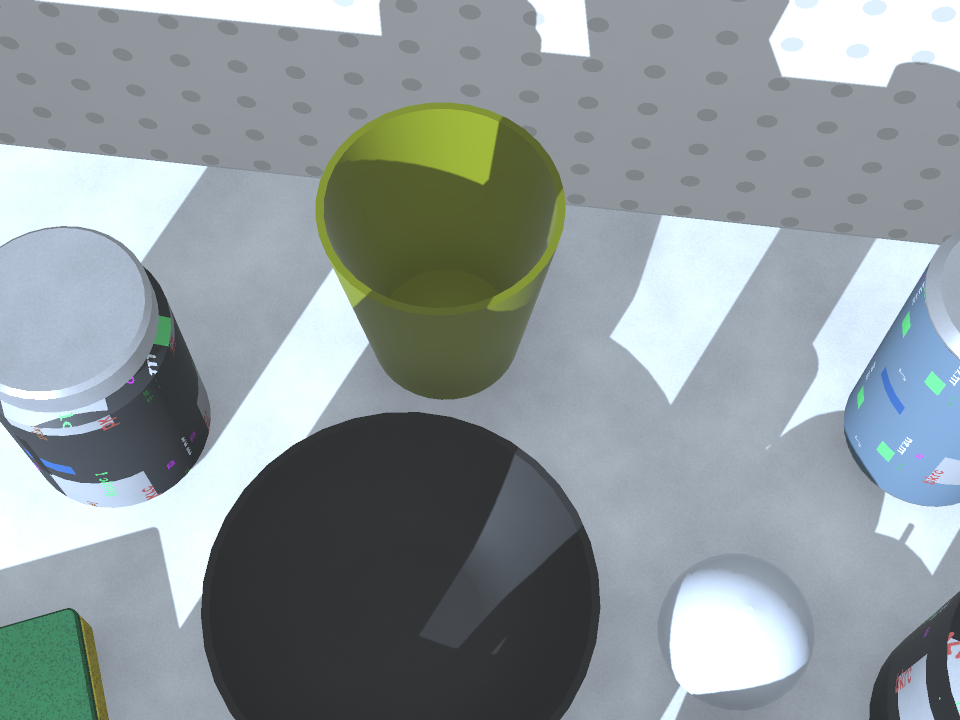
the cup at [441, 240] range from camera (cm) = 57.8
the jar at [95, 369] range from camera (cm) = 45.9
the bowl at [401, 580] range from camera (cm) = 53.5
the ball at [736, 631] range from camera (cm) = 47.4
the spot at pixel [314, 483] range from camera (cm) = 53.0
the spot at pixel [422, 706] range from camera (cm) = 51.3
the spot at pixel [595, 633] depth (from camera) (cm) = 48.9
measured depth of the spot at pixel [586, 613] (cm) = 49.6
